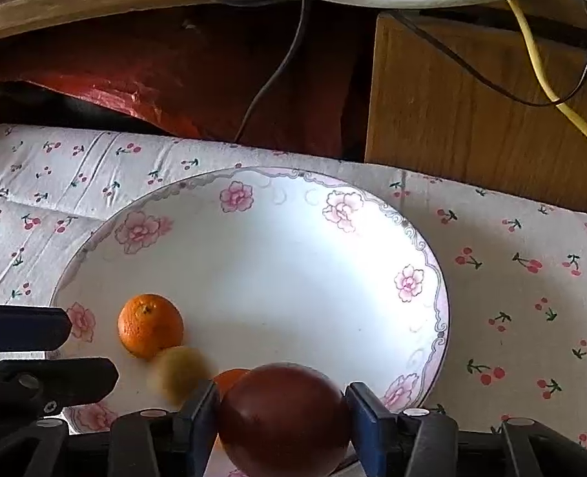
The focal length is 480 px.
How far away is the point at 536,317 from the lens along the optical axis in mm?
228

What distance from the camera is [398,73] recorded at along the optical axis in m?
0.267

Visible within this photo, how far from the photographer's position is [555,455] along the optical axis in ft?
0.228

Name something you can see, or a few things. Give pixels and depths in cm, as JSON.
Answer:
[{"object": "dark red fruit", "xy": [284, 425], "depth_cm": 12.2}]

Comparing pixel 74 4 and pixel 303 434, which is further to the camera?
pixel 74 4

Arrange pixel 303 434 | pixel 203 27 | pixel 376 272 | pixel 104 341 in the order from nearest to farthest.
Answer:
pixel 303 434
pixel 104 341
pixel 376 272
pixel 203 27

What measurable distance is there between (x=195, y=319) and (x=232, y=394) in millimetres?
107

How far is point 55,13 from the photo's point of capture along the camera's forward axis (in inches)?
9.93

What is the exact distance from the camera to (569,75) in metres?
0.229

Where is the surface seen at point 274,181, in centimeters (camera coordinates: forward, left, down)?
(27.3, 1.1, -3.2)

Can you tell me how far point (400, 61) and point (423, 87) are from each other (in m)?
0.021

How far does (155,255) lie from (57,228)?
89 millimetres

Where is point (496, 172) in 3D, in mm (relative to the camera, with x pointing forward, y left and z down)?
(290, -132, -45)

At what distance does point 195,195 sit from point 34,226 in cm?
12.2

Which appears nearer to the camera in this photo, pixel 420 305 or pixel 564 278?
pixel 420 305

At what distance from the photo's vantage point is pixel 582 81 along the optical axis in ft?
0.682

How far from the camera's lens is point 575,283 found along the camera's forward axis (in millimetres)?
239

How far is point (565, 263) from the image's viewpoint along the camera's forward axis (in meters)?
0.249
